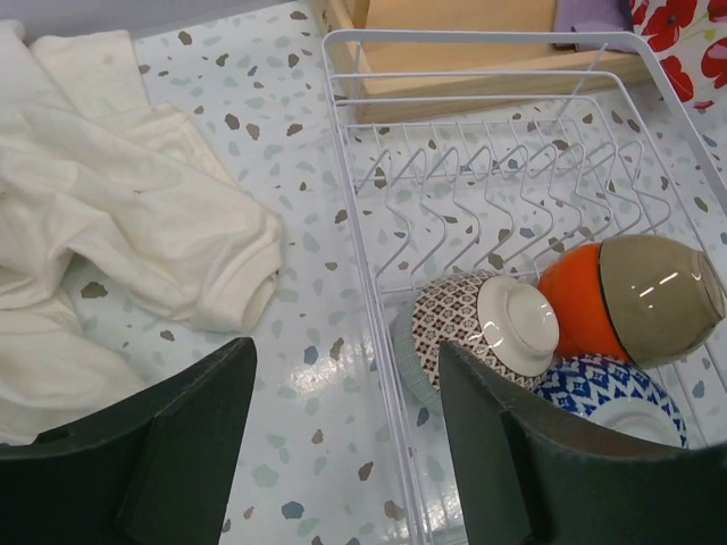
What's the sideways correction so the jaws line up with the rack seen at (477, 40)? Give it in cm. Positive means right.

10.4

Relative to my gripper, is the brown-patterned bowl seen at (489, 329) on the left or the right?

right

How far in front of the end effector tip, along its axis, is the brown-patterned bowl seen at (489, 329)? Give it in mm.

87

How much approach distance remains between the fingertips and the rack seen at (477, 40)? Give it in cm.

32.8

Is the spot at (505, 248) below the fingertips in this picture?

no

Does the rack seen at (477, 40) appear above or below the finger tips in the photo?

above

